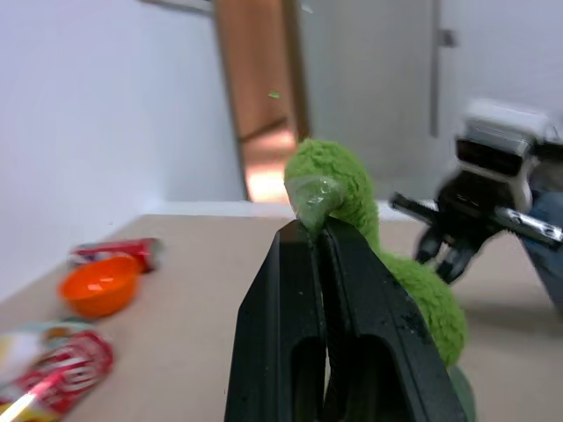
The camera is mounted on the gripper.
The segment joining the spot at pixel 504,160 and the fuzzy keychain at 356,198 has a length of 176 mm.
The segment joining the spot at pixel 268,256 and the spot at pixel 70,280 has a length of 509 mm.
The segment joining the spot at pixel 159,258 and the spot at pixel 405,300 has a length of 561 mm.
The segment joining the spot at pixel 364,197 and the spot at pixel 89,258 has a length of 565 mm.
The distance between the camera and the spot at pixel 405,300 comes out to 64 mm.
